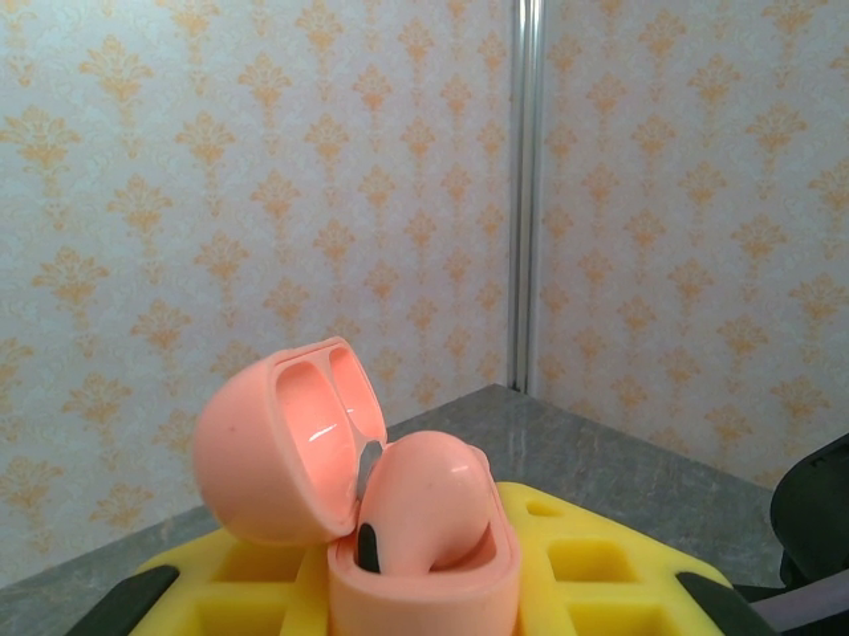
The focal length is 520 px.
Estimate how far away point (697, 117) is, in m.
0.638
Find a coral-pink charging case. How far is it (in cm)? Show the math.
Location: (284, 431)
Opposite edges: (260, 361), (320, 542)
Size in pixels = sqrt((320 - 260)**2 + (542 - 361)**2) = 191 px
True size ~ 2.2 cm
Depth = focal length * true size / size in pixels = 520 * 2.2 / 191 = 6.0 cm
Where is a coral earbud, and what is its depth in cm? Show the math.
Location: (426, 509)
Opposite edges: (362, 497), (490, 512)
Size in pixels = sqrt((490 - 362)**2 + (512 - 497)**2) = 129 px
True size ~ 1.5 cm
Depth = focal length * true size / size in pixels = 520 * 1.5 / 129 = 6.0 cm
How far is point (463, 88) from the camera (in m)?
0.743
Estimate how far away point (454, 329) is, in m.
0.830
